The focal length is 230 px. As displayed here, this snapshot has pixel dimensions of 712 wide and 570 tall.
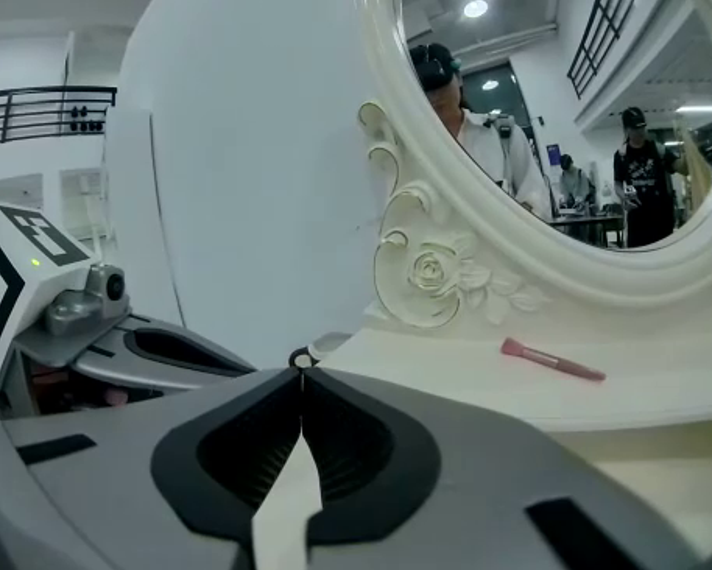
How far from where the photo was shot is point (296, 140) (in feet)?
1.243

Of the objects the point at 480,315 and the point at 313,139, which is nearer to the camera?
the point at 480,315

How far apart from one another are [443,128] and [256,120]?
42.0 cm

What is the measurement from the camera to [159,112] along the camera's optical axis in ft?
2.300

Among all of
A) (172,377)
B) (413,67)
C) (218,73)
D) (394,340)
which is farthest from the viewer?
(218,73)

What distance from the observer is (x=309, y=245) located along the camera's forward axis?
43.8 cm

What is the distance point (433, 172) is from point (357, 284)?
22.0 centimetres

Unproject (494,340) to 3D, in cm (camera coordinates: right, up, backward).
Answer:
(17.1, -7.0, -27.9)

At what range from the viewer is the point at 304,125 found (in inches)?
14.16

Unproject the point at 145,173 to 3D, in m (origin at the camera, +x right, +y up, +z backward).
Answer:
(-1.075, 0.557, -0.825)

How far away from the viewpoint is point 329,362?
0.299 m

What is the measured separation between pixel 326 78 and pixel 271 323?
21.67 inches

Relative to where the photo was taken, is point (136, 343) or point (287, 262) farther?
point (287, 262)

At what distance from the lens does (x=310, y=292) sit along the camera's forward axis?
46.8 centimetres

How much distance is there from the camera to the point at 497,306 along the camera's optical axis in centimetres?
26.7

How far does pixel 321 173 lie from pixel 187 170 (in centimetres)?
64.3

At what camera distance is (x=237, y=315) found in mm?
670

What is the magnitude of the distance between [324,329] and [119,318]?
1.256 feet

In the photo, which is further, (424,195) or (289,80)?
(289,80)

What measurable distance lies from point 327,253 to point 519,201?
0.988ft

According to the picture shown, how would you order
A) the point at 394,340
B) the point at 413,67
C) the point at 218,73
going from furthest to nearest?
the point at 218,73, the point at 394,340, the point at 413,67

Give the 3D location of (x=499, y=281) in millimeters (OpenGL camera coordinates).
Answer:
(165, 1, -259)

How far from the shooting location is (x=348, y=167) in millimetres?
348
